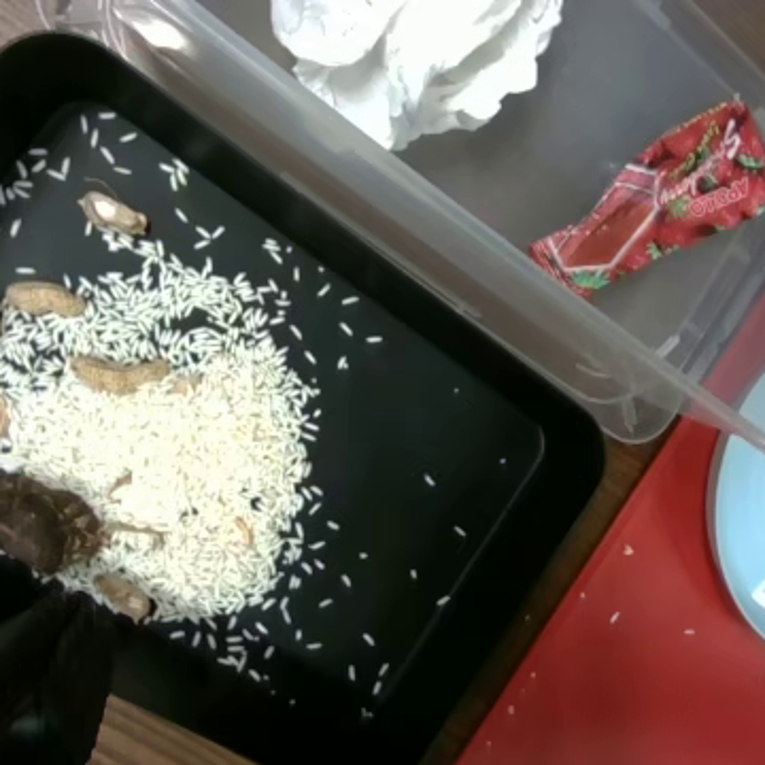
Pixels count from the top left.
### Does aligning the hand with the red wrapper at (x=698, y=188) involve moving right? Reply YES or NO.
YES

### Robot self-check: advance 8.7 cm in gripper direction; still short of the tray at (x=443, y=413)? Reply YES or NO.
YES

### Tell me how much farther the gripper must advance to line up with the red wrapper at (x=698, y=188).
25.6 cm

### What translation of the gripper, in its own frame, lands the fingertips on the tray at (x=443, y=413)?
0.1 cm right / 7.6 cm down / 20.4 cm forward

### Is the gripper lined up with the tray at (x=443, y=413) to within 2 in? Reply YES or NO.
NO

